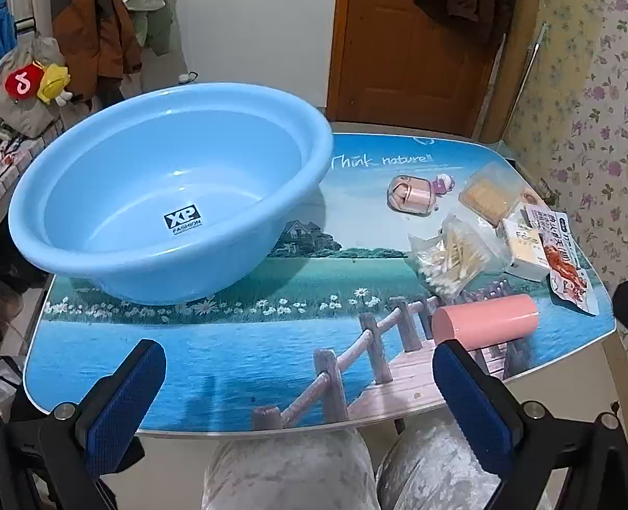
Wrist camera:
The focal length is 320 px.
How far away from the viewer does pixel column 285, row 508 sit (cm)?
16.7 centimetres
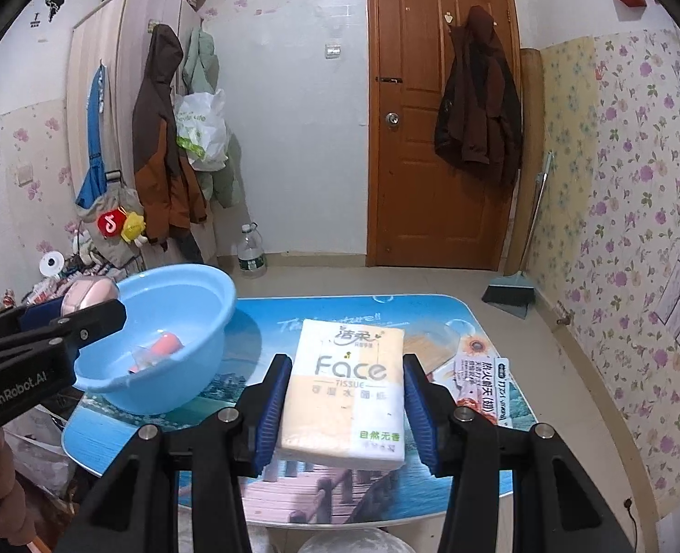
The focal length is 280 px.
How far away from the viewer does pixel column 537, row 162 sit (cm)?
119.0 centimetres
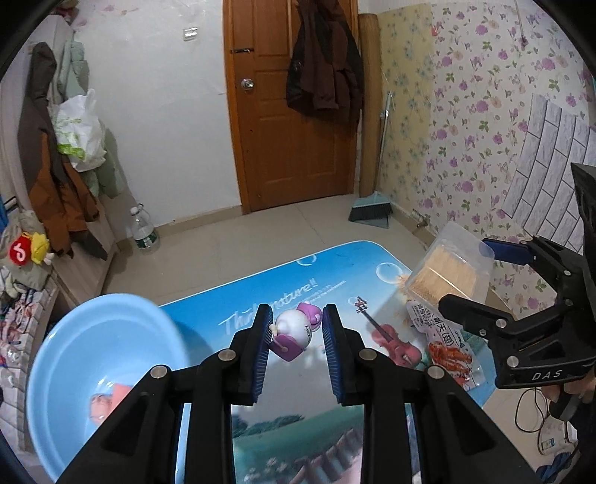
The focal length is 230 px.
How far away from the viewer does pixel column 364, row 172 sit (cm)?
160.3 centimetres
